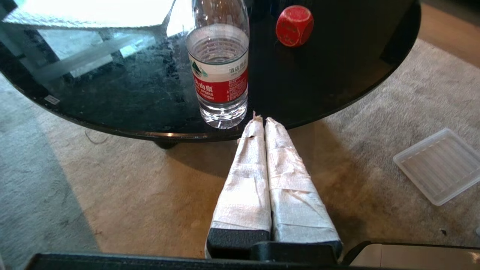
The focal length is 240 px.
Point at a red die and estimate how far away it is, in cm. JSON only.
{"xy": [294, 28], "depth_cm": 40.2}
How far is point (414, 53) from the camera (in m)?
1.087
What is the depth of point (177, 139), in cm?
33.7
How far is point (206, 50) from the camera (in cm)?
22.4
